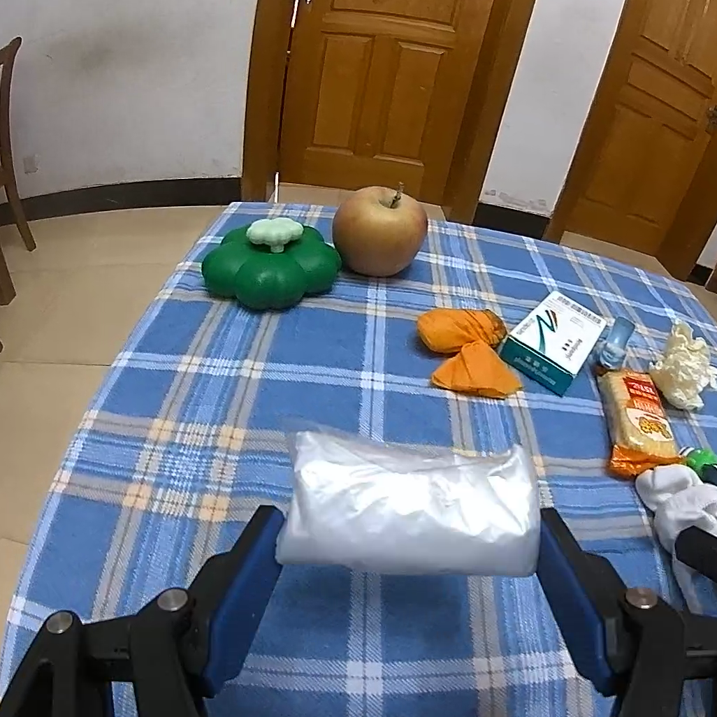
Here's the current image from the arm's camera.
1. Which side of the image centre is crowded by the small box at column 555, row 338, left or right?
right
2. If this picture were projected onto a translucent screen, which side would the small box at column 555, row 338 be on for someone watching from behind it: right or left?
left
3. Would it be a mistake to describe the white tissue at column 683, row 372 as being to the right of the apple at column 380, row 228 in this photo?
no
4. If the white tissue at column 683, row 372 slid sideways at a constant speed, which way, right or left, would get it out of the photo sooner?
right
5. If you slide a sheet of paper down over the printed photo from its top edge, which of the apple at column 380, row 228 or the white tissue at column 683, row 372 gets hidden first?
the apple
